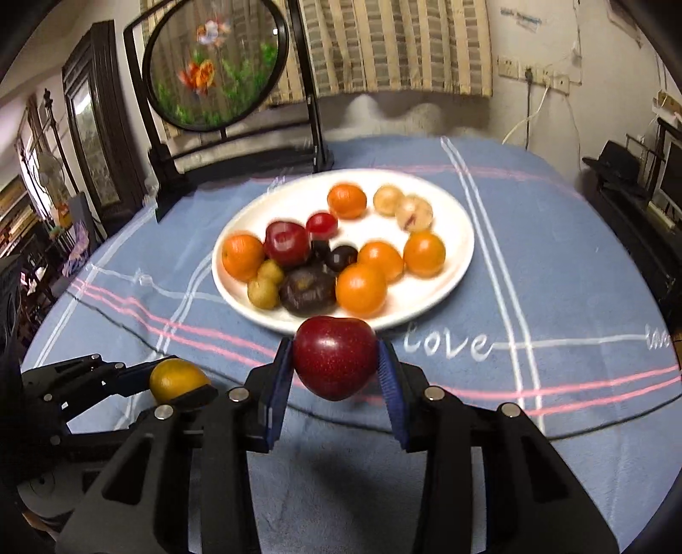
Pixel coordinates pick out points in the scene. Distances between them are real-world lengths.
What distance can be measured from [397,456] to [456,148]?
47.5 centimetres

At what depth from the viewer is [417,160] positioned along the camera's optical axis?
0.382 meters

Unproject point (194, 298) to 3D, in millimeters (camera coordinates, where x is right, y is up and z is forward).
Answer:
(-150, -21, 246)

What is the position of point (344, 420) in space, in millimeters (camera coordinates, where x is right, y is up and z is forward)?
(4, -88, 146)

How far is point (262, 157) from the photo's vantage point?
0.413 m

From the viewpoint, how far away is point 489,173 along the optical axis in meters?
0.322

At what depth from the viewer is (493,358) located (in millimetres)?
153

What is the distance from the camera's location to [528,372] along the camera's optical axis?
13.6cm

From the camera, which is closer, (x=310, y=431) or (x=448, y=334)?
(x=310, y=431)

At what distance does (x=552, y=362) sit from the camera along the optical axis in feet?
0.438

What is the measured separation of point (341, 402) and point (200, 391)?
87 mm

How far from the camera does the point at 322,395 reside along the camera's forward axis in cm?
11.3

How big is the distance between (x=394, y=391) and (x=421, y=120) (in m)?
1.037

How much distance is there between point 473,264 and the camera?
0.216m

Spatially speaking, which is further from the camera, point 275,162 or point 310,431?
point 275,162

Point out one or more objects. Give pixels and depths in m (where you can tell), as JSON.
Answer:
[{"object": "white plate", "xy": [455, 238], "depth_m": 0.222}, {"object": "black stand", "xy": [215, 64]}, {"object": "dark red plum", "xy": [335, 356], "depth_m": 0.105}]

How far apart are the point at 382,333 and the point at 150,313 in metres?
0.248

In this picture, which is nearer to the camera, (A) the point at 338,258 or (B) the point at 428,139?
(A) the point at 338,258
